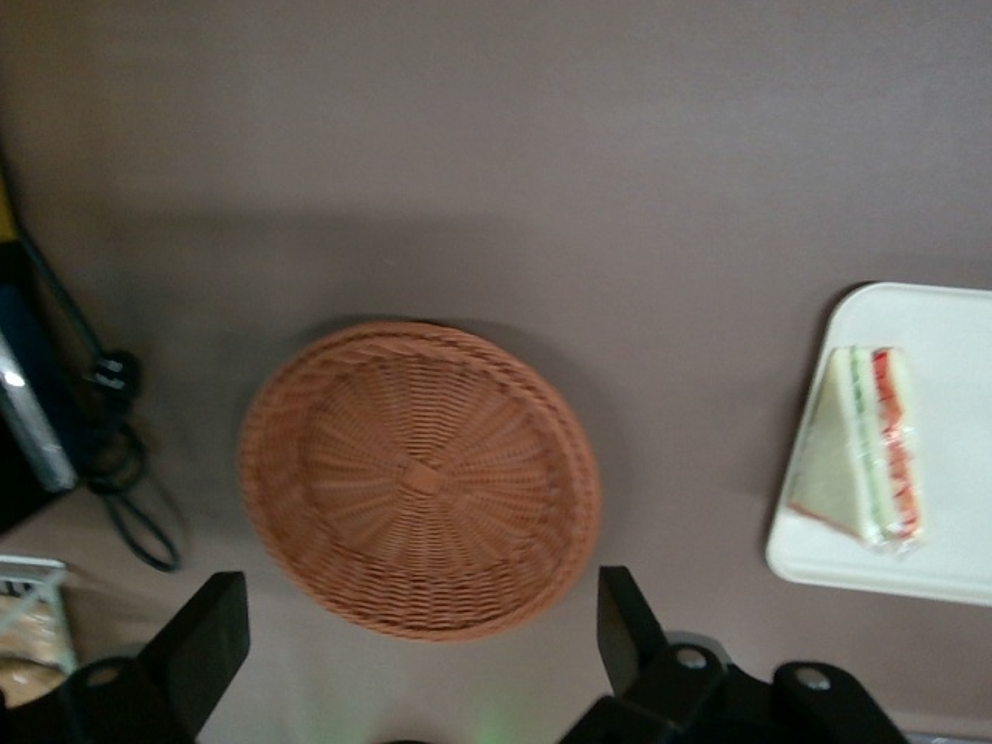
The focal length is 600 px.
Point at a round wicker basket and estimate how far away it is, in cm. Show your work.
Position in the image: (422, 481)
Edges: (242, 481), (597, 481)
Size in pixels = 597 - 242 = 355 px
True size ≈ 28.8 cm
Distance from the camera = focal length · true size / size in pixels = 600 · 28.8 / 355 = 48.7 cm
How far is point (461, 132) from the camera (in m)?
0.430
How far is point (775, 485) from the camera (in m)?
0.505
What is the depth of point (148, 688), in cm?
9.8
